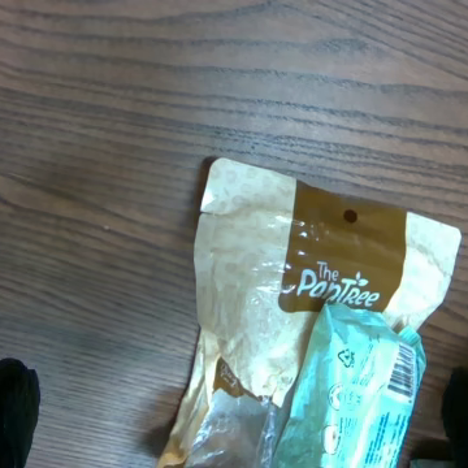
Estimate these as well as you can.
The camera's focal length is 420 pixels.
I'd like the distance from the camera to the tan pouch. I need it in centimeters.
20.1
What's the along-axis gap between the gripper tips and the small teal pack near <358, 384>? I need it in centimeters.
7.8
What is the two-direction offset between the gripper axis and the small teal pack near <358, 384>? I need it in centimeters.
5.8 to the right; 7.9 down
